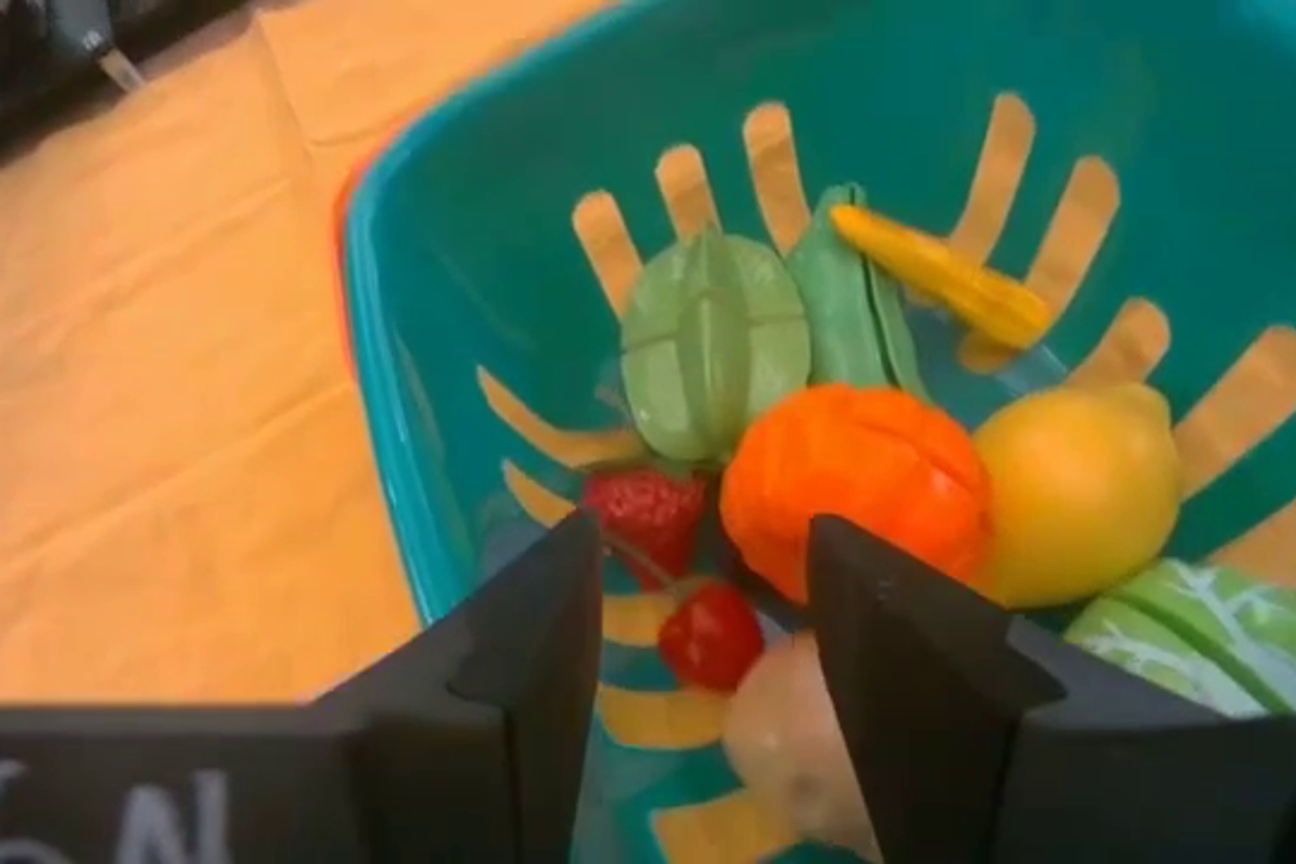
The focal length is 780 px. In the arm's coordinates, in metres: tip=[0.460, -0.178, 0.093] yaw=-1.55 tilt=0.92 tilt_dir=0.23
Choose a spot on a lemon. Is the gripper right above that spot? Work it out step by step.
Lemon: at (1076, 490)
Spot straight below the gripper: (770, 673)
Offset right in the image ≈ 0.064 m
Offset up in the image ≈ 0.028 m
Image right, in the arm's axes = (cos(yaw), sin(yaw)) = (cos(-1.55), sin(-1.55)) = (0.021, -1.000)
Image up, in the arm's axes = (-sin(yaw), cos(yaw)) = (1.000, 0.021)
Move = offset right × image right + offset up × image up = 0.064 × (0.021, -1.000) + 0.028 × (1.000, 0.021) = (0.029, -0.063) m
Target = tip + move = (0.460, -0.178) + (0.029, -0.063) = (0.489, -0.241) m
Length of the move = √(0.029² + (-0.063)²) = 0.069 m
Lined up (within 0.02 m)? 0.069 ≥ 0.02, so no
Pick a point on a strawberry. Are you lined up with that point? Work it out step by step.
Strawberry: at (646, 510)
Spot straight below the gripper: (770, 673)
Offset right in the image ≈ -0.028 m
Offset up in the image ≈ 0.042 m
Image right, in the arm's axes = (cos(yaw), sin(yaw)) = (cos(-1.55), sin(-1.55)) = (0.021, -1.000)
Image up, in the arm's axes = (-sin(yaw), cos(yaw)) = (1.000, 0.021)
Move = offset right × image right + offset up × image up = -0.028 × (0.021, -1.000) + 0.042 × (1.000, 0.021) = (0.041, 0.029) m
Target = tip + move = (0.460, -0.178) + (0.041, 0.029) = (0.501, -0.149) m
Length of the move = √(0.041² + 0.029²) = 0.050 m
Lined up (within 0.02 m)? 0.050 ≥ 0.02, so no
